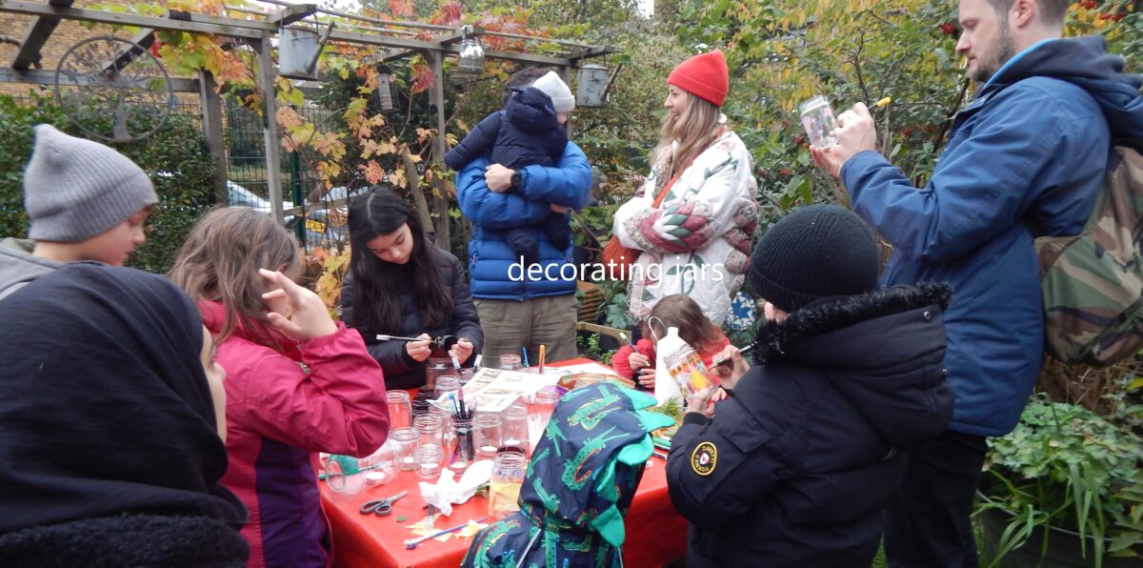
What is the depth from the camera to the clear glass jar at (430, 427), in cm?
212.9
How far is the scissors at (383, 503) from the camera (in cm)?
177.0
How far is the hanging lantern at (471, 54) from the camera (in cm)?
519.5
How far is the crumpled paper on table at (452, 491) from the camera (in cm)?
182.0
